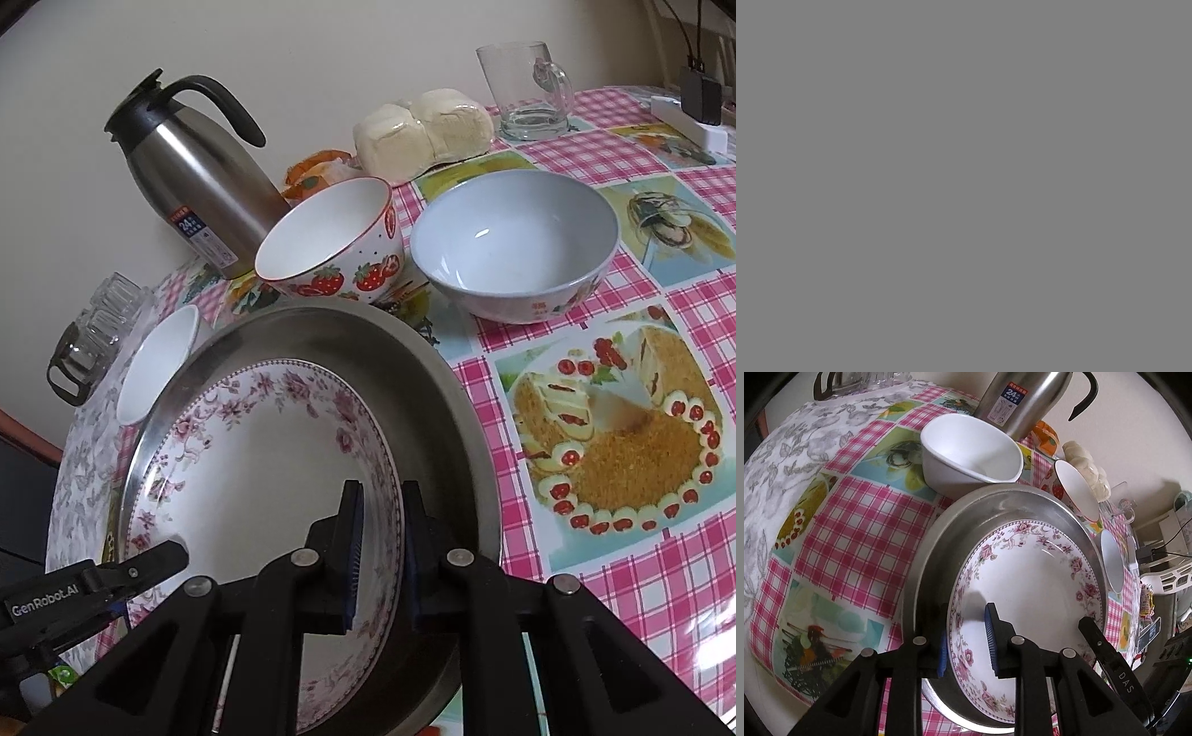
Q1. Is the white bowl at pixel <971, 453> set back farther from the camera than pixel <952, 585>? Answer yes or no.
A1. yes

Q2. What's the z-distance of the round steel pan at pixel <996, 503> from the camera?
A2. ~13.1cm

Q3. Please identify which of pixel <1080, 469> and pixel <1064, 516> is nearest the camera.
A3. pixel <1064, 516>

